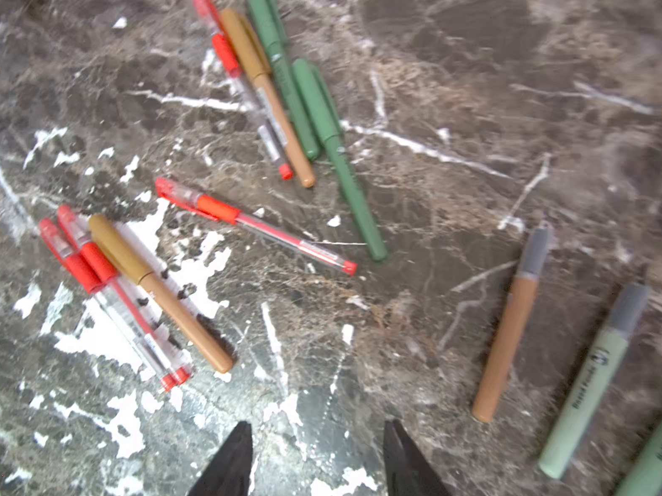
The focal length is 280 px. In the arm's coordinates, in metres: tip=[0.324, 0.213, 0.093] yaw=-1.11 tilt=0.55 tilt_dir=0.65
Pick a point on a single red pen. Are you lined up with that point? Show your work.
Single red pen: at (254, 225)
Where the gripper would land: (337, 349)
Error right in the picture ≈ -0.055 m
Error up in the picture ≈ 0.073 m
Picture right, in the arm's axes = (cos(yaw), sin(yaw)) = (cos(-1.11), sin(-1.11)) = (0.445, -0.896)
Picture up, in the arm's axes = (-sin(yaw), cos(yaw)) = (0.896, 0.445)
Move = error right × picture right + error up × picture up = -0.055 × (0.445, -0.896) + 0.073 × (0.896, 0.445) = (0.041, 0.082) m
Goal = tip + move = (0.324, 0.213) + (0.041, 0.082) = (0.365, 0.295) m
Distance to move = √(0.041² + 0.082²) = 0.092 m
Lined up (within 0.02 m)? 0.092 ≥ 0.02, so no
